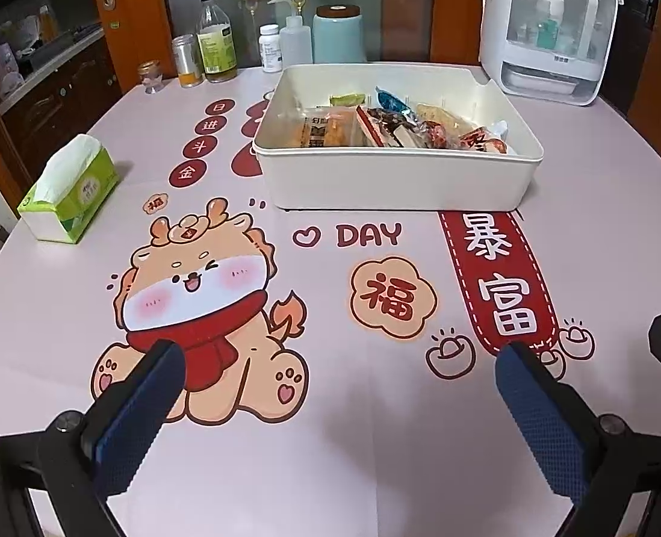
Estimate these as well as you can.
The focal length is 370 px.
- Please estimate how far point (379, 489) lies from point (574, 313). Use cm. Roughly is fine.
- My estimate is 25 centimetres.
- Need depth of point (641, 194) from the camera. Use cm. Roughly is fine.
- Point (641, 194) sits about 42 centimetres away.
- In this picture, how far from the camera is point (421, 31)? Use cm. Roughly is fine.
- Roughly 69 centimetres.
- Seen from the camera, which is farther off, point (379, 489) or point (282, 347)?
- I'd go with point (282, 347).
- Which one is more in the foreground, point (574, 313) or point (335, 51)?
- Point (574, 313) is closer to the camera.
